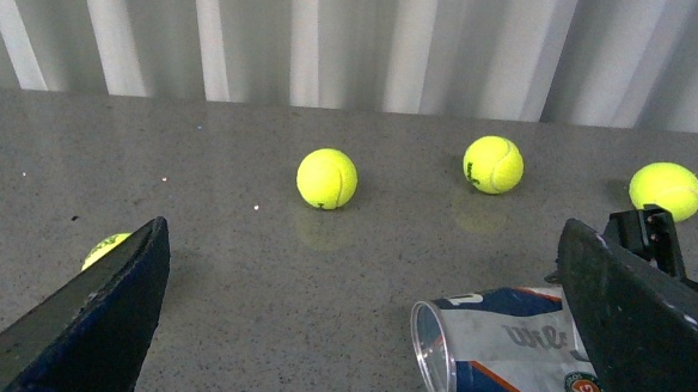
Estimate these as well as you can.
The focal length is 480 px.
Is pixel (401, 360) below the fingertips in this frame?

Yes

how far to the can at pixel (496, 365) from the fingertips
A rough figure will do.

Roughly 10 inches

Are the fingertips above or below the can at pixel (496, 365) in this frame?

Above

